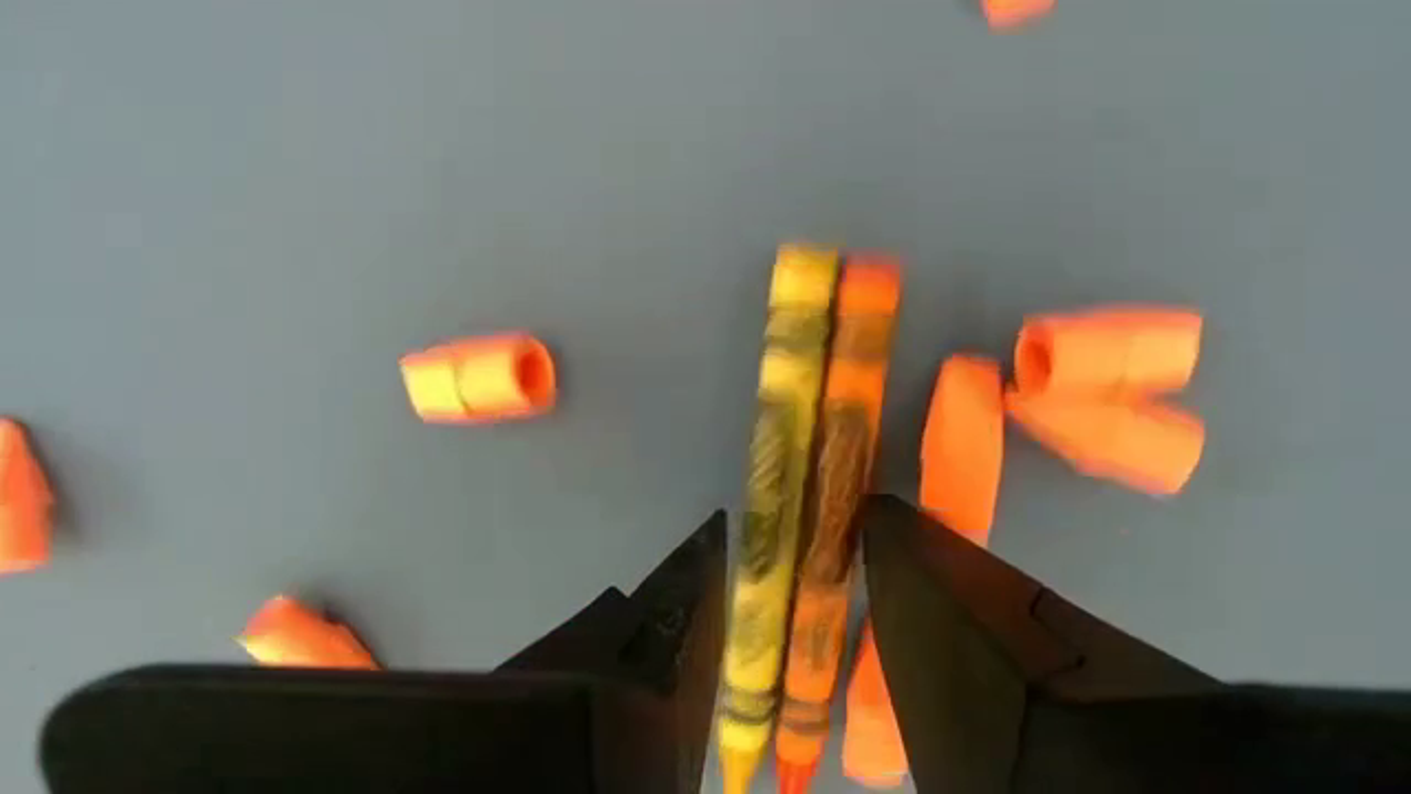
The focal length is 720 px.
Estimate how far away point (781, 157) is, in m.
0.099
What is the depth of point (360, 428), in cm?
11.6
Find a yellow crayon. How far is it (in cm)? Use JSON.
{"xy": [805, 265], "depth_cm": 9.7}
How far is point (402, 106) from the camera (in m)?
0.103
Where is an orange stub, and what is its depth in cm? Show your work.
Pixel: (481, 378)
Endpoints: (409, 390), (553, 370)
Size in pixels = sqrt((553 - 409)^2 + (390 - 370)^2) = 145 px
Physical size ≈ 2.2 cm
Depth = focal length * physical size / size in pixels = 720 * 2.2 / 145 = 10.9 cm
